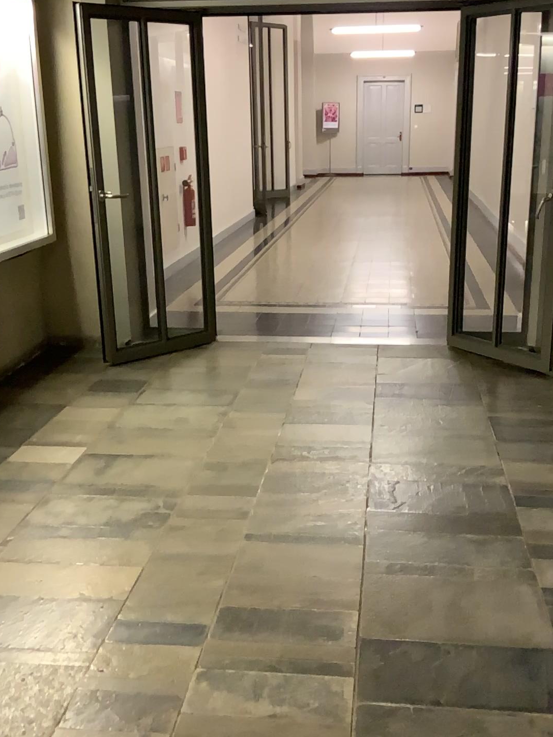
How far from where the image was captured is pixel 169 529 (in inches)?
125

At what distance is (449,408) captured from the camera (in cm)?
430

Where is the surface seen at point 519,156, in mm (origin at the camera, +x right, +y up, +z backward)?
(1398, 1221, -4672)

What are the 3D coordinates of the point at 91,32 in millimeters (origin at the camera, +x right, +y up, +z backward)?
(-1047, 1909, -4667)

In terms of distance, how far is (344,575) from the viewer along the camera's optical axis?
282 centimetres

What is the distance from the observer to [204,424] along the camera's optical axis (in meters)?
4.16

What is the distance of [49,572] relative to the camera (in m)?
2.90

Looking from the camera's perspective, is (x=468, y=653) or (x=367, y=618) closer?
(x=468, y=653)

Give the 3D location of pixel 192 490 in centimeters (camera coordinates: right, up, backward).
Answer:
(-35, -51, -349)

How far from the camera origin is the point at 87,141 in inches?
189

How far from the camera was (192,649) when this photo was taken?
2.47 m

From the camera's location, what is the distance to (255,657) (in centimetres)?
243

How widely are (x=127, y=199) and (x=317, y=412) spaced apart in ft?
5.96

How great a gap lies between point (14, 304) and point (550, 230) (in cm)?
314

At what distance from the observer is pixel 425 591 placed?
2.71m

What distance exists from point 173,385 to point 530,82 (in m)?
2.62

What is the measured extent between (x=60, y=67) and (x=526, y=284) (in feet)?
9.79

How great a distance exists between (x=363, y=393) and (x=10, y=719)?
8.88 ft

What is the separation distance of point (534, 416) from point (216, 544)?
1959 millimetres
